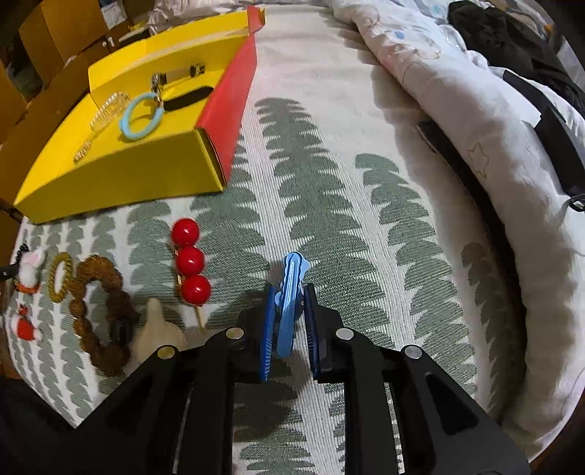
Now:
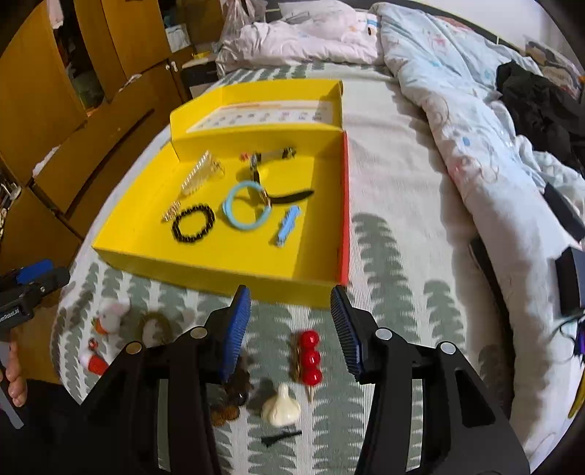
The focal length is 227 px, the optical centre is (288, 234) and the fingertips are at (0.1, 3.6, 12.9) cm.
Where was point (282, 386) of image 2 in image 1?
[150, 303]
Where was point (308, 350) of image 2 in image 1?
[186, 248]
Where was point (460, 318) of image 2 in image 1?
[420, 201]
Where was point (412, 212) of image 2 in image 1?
[337, 95]
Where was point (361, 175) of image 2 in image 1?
[273, 71]
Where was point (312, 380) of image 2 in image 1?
[194, 292]
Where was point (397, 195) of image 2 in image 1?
[317, 82]
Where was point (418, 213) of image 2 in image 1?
[344, 96]
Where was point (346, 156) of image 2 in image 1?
[247, 48]
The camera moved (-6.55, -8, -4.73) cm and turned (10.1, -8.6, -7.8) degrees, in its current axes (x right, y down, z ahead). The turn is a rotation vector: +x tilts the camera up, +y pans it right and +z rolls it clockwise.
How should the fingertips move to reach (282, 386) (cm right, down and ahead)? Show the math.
Match in image 1: (150, 303)
Lens distortion: too large to triangulate
Depth by eye: about 16.2 cm
Right of the camera: about -0.5 cm
Down from the camera: about 13.0 cm
From the fingertips = (right, down, depth) - fingertips = (-0.5, 13.0, 16.2) - (0.1, 3.6, 12.9) = (-0.6, 9.4, 3.3) cm
If I closed now, would that point be between the fingertips? no
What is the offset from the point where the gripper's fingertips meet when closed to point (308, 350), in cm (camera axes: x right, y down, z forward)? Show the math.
Match in image 1: (186, 248)
Lens distortion: too large to triangulate
Depth by eye: about 18.5 cm
Right of the camera: about 1.8 cm
Down from the camera: about 10.4 cm
From the fingertips = (right, down, depth) - fingertips = (1.8, 10.4, 18.5) - (0.1, 3.6, 12.9) = (1.7, 6.8, 5.6) cm
If I closed now, would that point be between the fingertips? no
